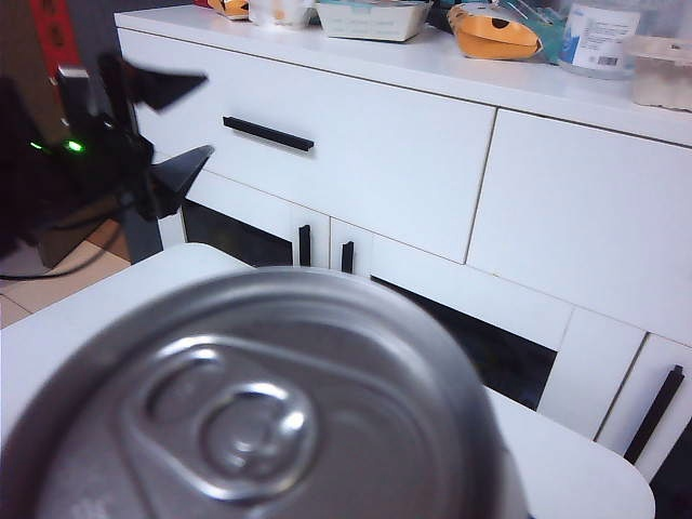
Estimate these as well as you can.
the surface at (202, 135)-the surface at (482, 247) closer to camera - The surface at (482, 247).
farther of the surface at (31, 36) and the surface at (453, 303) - The surface at (31, 36).
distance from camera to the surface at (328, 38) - 638 millimeters.
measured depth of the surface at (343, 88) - 580 millimeters.
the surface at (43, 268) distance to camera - 2116 millimeters.
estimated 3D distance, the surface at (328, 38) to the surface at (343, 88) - 104 millimeters.
